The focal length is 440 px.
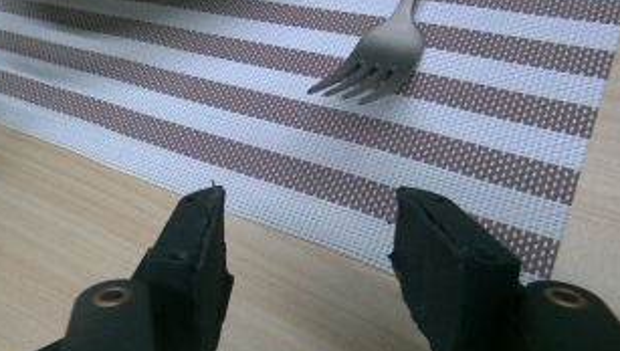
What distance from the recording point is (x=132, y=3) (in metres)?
0.210

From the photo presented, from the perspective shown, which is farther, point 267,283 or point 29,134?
point 29,134

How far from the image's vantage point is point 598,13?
0.157 m

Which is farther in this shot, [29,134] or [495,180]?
[29,134]

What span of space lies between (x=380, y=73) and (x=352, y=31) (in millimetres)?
27

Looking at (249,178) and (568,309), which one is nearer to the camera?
(568,309)

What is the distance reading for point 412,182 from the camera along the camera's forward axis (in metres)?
0.139

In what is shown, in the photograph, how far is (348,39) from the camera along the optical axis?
0.172m

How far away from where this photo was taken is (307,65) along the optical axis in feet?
0.556

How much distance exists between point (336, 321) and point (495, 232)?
51 millimetres

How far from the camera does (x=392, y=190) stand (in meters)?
0.139

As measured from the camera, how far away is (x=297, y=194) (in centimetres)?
14.4

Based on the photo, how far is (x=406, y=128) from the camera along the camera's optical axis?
14.9 cm

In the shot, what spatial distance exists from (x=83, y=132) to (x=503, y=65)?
16.1 cm

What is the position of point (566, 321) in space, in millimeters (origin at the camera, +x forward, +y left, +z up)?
(63, -35, -20)

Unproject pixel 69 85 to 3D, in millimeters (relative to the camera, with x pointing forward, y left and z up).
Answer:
(190, 109, 41)

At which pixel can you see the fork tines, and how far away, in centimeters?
[370, 63], 16.0 centimeters
